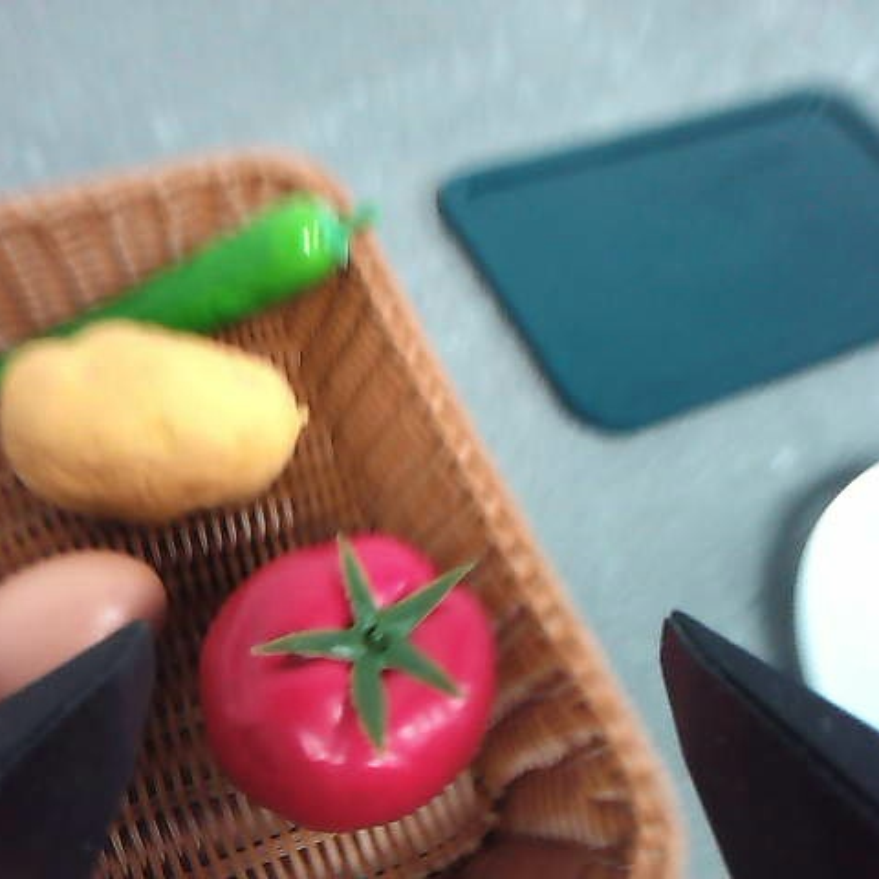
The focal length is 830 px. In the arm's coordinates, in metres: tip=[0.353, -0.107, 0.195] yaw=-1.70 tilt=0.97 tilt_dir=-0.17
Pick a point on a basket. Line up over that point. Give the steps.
Basket: at (416, 422)
Spot straight below the gripper: (396, 795)
Offset right in the picture ≈ 0.007 m
Offset up in the picture ≈ 0.118 m
Picture right, in the arm's axes = (cos(yaw), sin(yaw)) = (cos(-1.70), sin(-1.70)) = (-0.129, -0.992)
Picture up, in the arm's axes = (-sin(yaw), cos(yaw)) = (0.992, -0.129)
Move = offset right * picture right + offset up * picture up = 0.007 * (-0.129, -0.992) + 0.118 * (0.992, -0.129) = (0.116, -0.022) m
Target = tip + move = (0.353, -0.107) + (0.116, -0.022) = (0.469, -0.129) m
Length of the move = sqrt(0.116^2 + (-0.022)^2) = 0.118 m
Lined up before moving (within 0.02 m)? 0.118 >= 0.02, so no
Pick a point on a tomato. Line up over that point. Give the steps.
Tomato: at (348, 682)
Spot straight below the gripper: (396, 795)
Offset right in the picture ≈ -0.012 m
Offset up in the picture ≈ 0.024 m
Picture right, in the arm's axes = (cos(yaw), sin(yaw)) = (cos(-1.70), sin(-1.70)) = (-0.129, -0.992)
Picture up, in the arm's axes = (-sin(yaw), cos(yaw)) = (0.992, -0.129)
Move = offset right * picture right + offset up * picture up = -0.012 * (-0.129, -0.992) + 0.024 * (0.992, -0.129) = (0.025, 0.009) m
Target = tip + move = (0.353, -0.107) + (0.025, 0.009) = (0.378, -0.098) m
Length of the move = sqrt(0.025^2 + 0.009^2) = 0.027 m
Lined up before moving (within 0.02 m)? 0.027 >= 0.02, so no
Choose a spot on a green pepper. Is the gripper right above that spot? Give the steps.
Green pepper: at (206, 284)
Spot straight below the gripper: (396, 795)
Offset right in the picture ≈ -0.069 m
Offset up in the picture ≈ 0.174 m
Picture right, in the arm's axes = (cos(yaw), sin(yaw)) = (cos(-1.70), sin(-1.70)) = (-0.129, -0.992)
Picture up, in the arm's axes = (-sin(yaw), cos(yaw)) = (0.992, -0.129)
Move = offset right * picture right + offset up * picture up = -0.069 * (-0.129, -0.992) + 0.174 * (0.992, -0.129) = (0.182, 0.046) m
Target = tip + move = (0.353, -0.107) + (0.182, 0.046) = (0.535, -0.061) m
Length of the move = sqrt(0.182^2 + 0.046^2) = 0.188 m
Lined up (within 0.02 m)? 0.188 >= 0.02, so no
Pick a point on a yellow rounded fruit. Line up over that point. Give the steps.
Yellow rounded fruit: at (141, 418)
Spot straight below the gripper: (396, 795)
Offset right in the picture ≈ -0.078 m
Offset up in the picture ≈ 0.106 m
Picture right, in the arm's axes = (cos(yaw), sin(yaw)) = (cos(-1.70), sin(-1.70)) = (-0.129, -0.992)
Picture up, in the arm's axes = (-sin(yaw), cos(yaw)) = (0.992, -0.129)
Move = offset right * picture right + offset up * picture up = -0.078 * (-0.129, -0.992) + 0.106 * (0.992, -0.129) = (0.115, 0.064) m
Target = tip + move = (0.353, -0.107) + (0.115, 0.064) = (0.468, -0.043) m
Length of the move = sqrt(0.115^2 + 0.064^2) = 0.132 m
Lined up before moving (within 0.02 m)? 0.132 >= 0.02, so no
